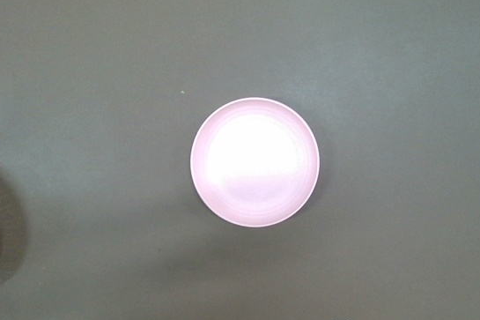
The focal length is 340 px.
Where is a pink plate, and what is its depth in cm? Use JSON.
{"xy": [254, 152], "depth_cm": 53.7}
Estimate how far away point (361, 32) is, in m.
0.503
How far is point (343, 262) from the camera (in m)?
0.570
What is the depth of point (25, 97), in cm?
54.7
